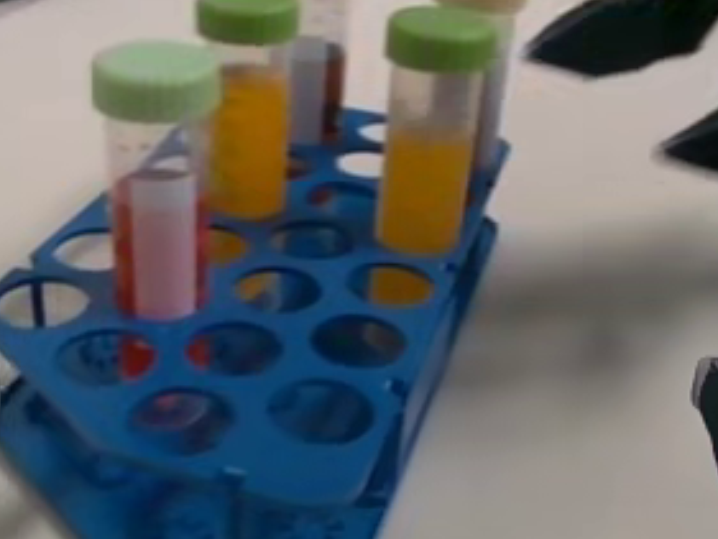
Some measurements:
1. What's the grasp width for the green cap at [144, 80]?
To fit around the green cap at [144, 80], the fingers should spread 3.3cm.
2. Depth estimate for the green cap at [144, 80], please.
The z-distance from the camera to the green cap at [144, 80] is 25.7cm.
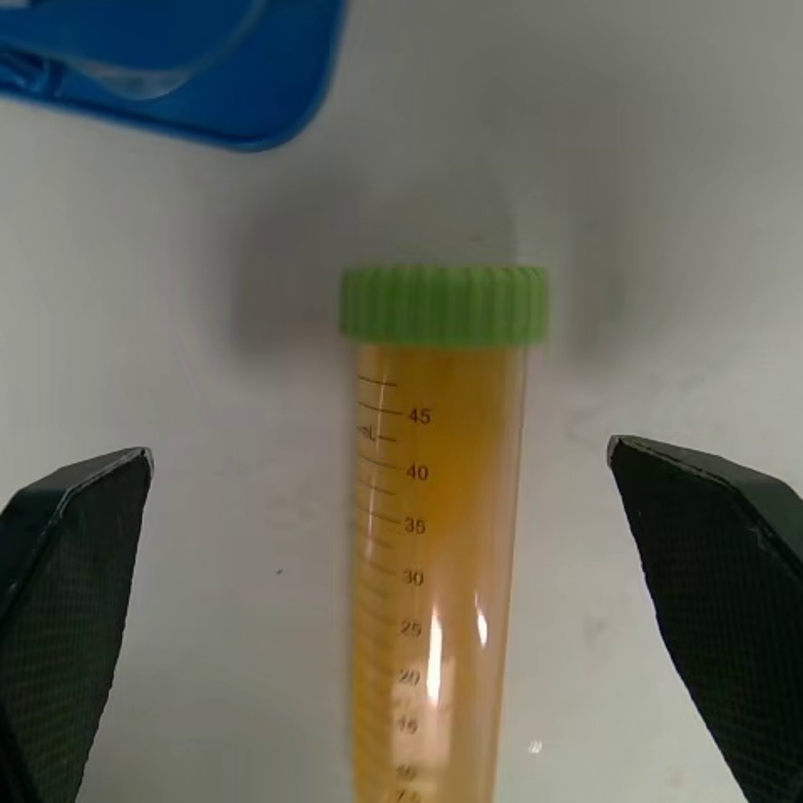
3. Depth estimate for the green cap at [460, 308], please.
The z-distance from the camera to the green cap at [460, 308] is 10.1cm.
